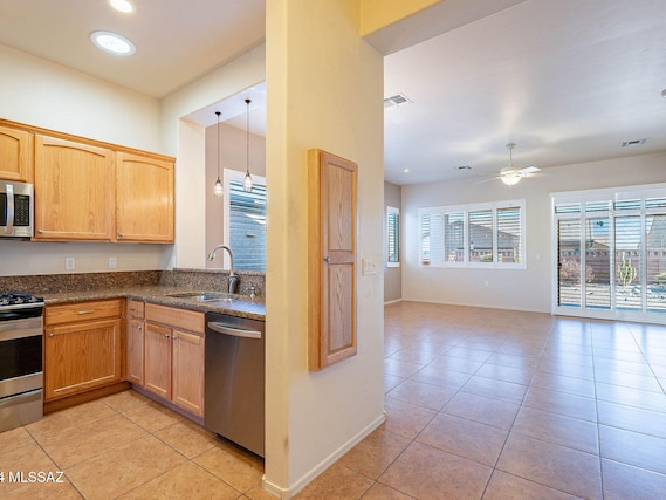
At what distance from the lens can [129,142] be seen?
3.59 metres

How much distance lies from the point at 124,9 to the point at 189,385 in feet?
9.13

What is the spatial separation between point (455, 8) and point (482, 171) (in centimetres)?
585

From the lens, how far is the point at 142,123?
3697 millimetres

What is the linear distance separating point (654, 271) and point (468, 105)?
4.98 m

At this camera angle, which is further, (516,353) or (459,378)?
(516,353)

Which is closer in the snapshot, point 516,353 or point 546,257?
point 516,353

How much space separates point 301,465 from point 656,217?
7388mm

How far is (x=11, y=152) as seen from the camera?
2629 mm

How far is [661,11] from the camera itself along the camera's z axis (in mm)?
2388

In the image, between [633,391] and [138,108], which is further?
[138,108]

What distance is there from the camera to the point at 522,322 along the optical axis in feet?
19.4

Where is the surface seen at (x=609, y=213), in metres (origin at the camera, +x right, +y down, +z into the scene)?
(5.26, -0.69, 6.19)

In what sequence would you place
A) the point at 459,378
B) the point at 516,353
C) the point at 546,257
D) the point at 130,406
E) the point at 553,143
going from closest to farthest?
the point at 130,406, the point at 459,378, the point at 516,353, the point at 553,143, the point at 546,257

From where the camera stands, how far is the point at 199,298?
9.88 feet

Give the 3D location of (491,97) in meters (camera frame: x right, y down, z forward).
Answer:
(1.81, -1.74, 3.73)

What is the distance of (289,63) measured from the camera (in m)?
1.73

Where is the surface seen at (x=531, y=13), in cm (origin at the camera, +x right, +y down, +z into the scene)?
(149, -177, 244)

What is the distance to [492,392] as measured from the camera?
2998mm

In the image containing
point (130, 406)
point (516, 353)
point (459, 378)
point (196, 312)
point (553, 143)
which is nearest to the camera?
point (196, 312)

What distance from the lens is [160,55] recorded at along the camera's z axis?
2.96m

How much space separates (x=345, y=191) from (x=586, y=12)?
233 centimetres

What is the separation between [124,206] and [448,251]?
687 centimetres
